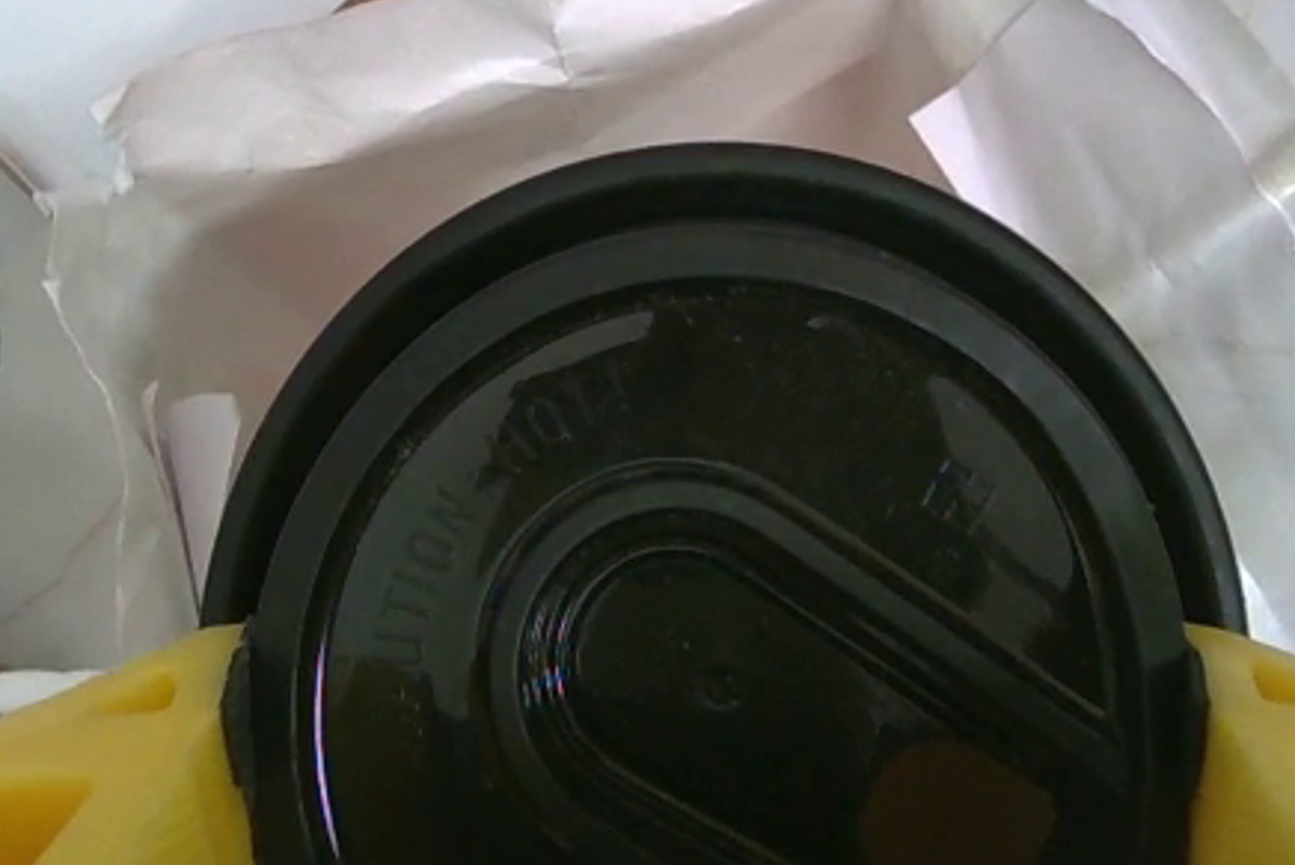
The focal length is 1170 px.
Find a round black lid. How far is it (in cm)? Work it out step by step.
Location: (717, 554)
Edge pixels: (215, 566), (1230, 561)
Apparent size = √((1230 - 215)² + (566 - 561)²) = 1015 px
Physical size ≈ 8.2 cm
Depth = focal length × physical size / apparent size = 1170 × 8.2 / 1015 = 9.5 cm
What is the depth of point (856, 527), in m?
0.092
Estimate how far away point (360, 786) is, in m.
0.087
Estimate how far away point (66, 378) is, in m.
0.399
